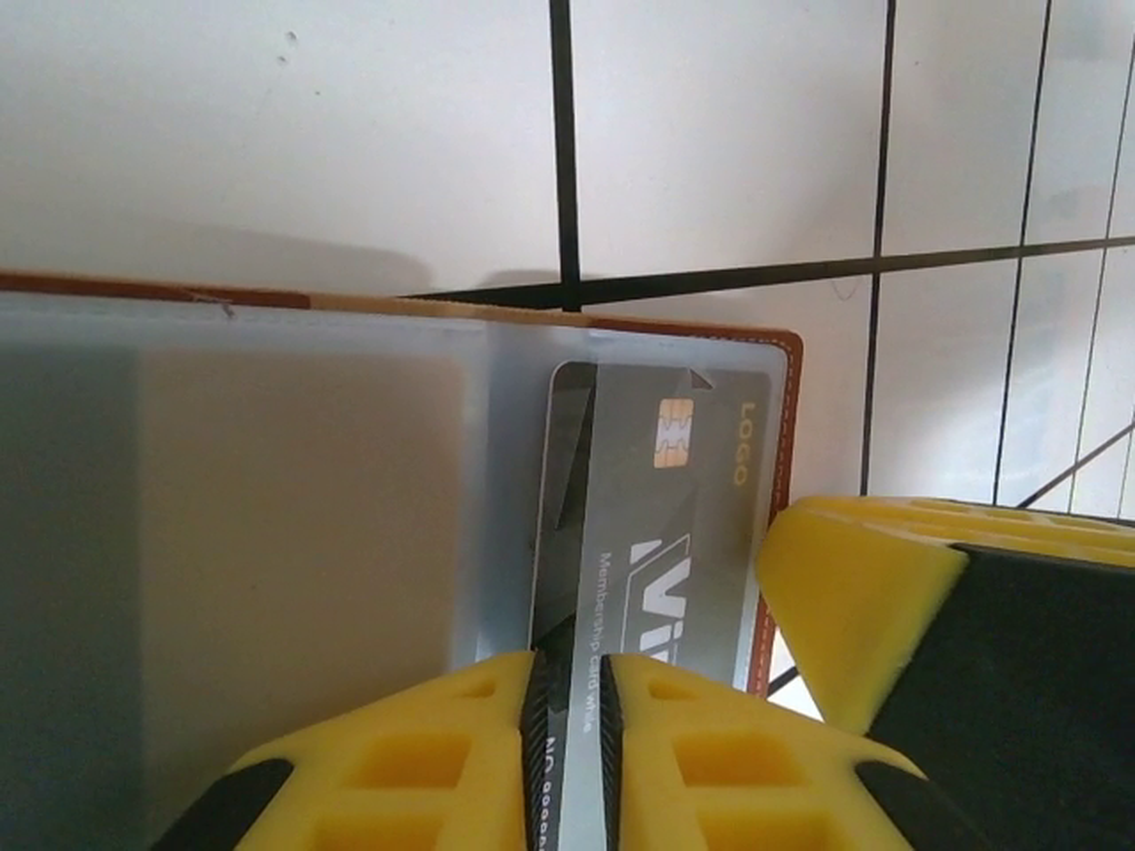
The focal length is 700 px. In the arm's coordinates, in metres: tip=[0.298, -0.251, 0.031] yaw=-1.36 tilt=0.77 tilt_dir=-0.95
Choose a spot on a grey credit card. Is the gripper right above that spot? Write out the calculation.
Grey credit card: pixel (657, 515)
Where the gripper would land: (548, 669)
Error right in the picture: about 0.021 m
Error up in the picture: about 0.018 m
Picture right, in the arm's axes = (cos(yaw), sin(yaw)) = (cos(-1.36), sin(-1.36)) = (0.209, -0.978)
Picture up, in the arm's axes = (-sin(yaw), cos(yaw)) = (0.978, 0.209)
Move = error right * picture right + error up * picture up = 0.021 * (0.209, -0.978) + 0.018 * (0.978, 0.209) = (0.022, -0.017) m
Goal = tip + move = (0.298, -0.251) + (0.022, -0.017) = (0.320, -0.268) m
Length of the move = sqrt(0.022^2 + (-0.017)^2) = 0.028 m
Lined up (within 0.02 m)? 0.028 >= 0.02, so no
